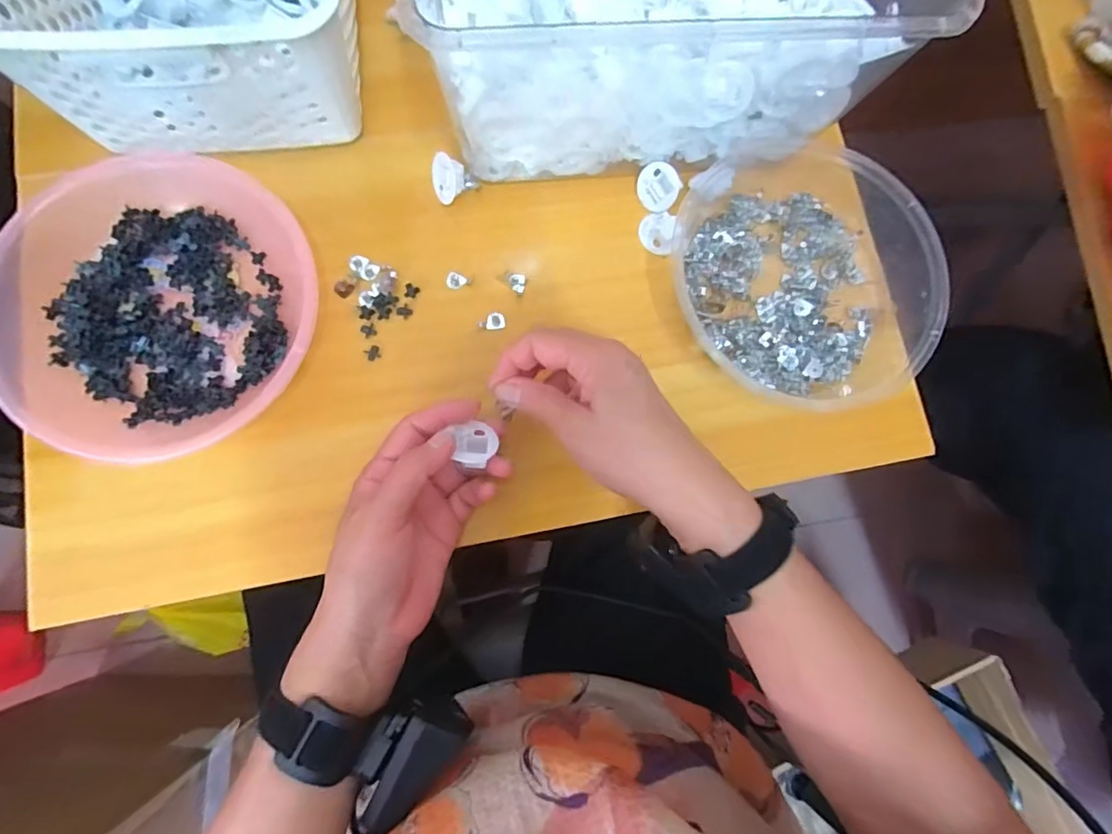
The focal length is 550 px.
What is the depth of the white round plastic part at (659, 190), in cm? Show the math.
Opposite edges: (659, 161), (659, 213)
True span ≈ 3.8 cm
Span in the image = 213 - 161 = 52 px
Distance = focal length * true span / span in the image = 550 * 3.8 / 52 = 40.2 cm
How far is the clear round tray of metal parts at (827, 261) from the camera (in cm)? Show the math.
Opposite edges: (675, 278), (950, 278)
True span ≈ 19.3 cm
Span in the image = 950 - 675 = 275 px
Distance = focal length * true span / span in the image = 550 * 19.3 / 275 = 38.6 cm
